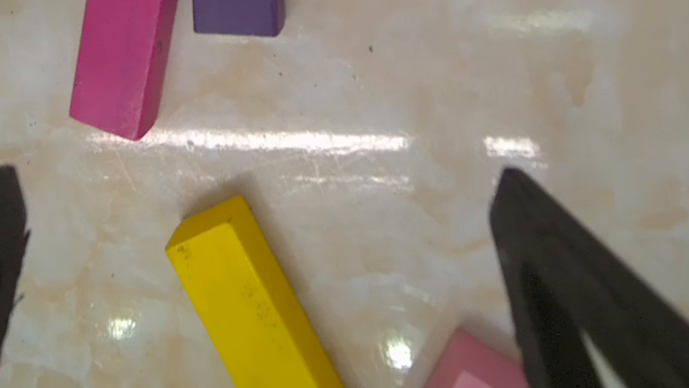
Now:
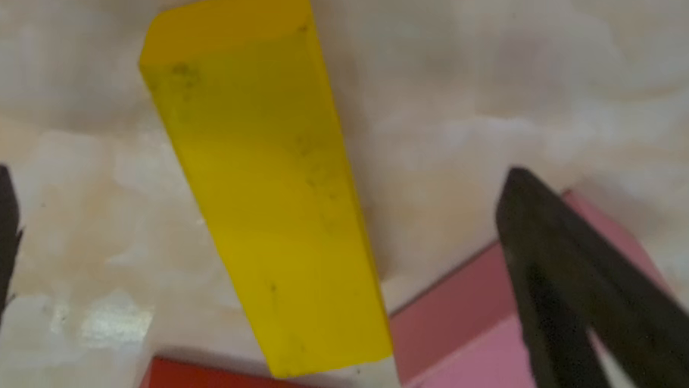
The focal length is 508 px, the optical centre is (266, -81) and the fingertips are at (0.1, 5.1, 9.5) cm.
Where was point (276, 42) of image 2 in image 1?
[219, 229]
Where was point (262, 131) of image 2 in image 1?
[223, 283]
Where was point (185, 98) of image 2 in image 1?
[187, 266]
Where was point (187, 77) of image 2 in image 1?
[185, 253]
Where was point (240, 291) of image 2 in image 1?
[237, 383]
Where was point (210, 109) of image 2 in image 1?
[199, 272]
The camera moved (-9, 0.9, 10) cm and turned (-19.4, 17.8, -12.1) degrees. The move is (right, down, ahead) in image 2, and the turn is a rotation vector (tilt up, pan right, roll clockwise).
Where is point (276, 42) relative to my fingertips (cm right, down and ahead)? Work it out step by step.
In image 1: (219, 229)
Lens distortion: small
Corrected for the turn = (219, 229) rotated by (19.4, -17.8, 12.1) degrees = (21, 13)
Disparity in x = 21 - 276 = -255 px
Pixels from centre = 21 - 266 = -245 px
Depth = (focal length * move right - pixels from centre * move ahead) / disparity = (508 * (-9) - (-245) * 10) / (-255) = (-4572 - (-2450)) / (-255) = -2122 / (-255) = 8.3 cm
Right of the camera = (x - centre x) * depth / focal length = (276 - 266) * 8.3 / 508 = 0.2 cm
Down from the camera = (y - centre y) * depth / focal length = (42 - (-81)) * 8.3 / 508 = 2.0 cm
Offset = (right, down, depth) - fingertips = (0.2, 2.0, 8.3) - (0.1, 5.1, 9.5) = (0.1, -3.1, -1.2) cm
Is that point where the fingertips would close? no
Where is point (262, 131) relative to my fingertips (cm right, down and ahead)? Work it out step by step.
In image 1: (223, 283)
Lens distortion: small
Corrected for the turn = (223, 283) rotated by (19.4, -17.8, 12.1) degrees = (19, 56)
Disparity in x = 19 - 262 = -243 px
Pixels from centre = 19 - 266 = -247 px
Depth = (focal length * move right - pixels from centre * move ahead) / disparity = (508 * (-9) - (-247) * 10) / (-243) = (-4572 - (-2470)) / (-243) = -2102 / (-243) = 8.7 cm
Right of the camera ≈ -0.1 cm
Down from the camera ≈ 3.4 cm
Offset = (right, down, depth) - fingertips = (-0.1, 3.4, 8.7) - (0.1, 5.1, 9.5) = (-0.2, -1.7, -0.8) cm
Is that point where the fingertips would close? no
